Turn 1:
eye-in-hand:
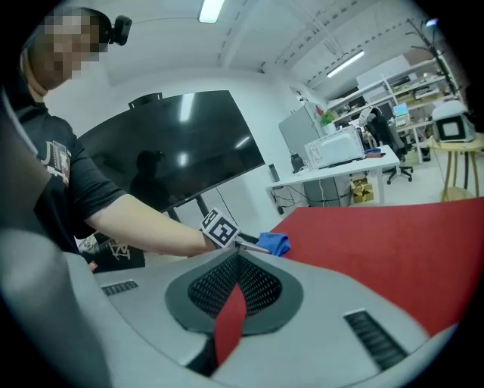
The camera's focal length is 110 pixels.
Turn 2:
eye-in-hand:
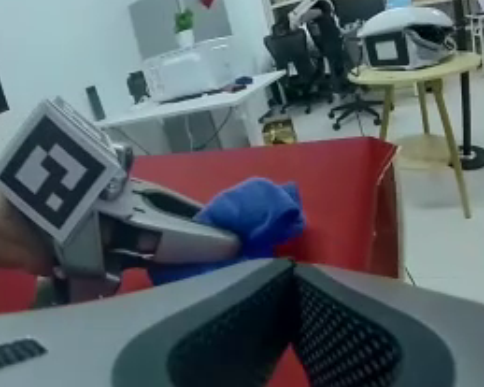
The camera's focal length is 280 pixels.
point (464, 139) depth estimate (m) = 1.341
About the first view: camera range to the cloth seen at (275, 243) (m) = 0.314
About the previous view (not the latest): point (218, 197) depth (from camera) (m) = 1.118
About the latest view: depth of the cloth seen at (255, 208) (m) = 0.243
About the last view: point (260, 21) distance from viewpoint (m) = 3.534
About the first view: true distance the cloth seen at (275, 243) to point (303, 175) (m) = 0.930
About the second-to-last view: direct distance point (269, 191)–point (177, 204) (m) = 1.078
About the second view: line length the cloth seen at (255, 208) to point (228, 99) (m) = 0.958
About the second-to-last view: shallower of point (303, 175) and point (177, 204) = point (177, 204)
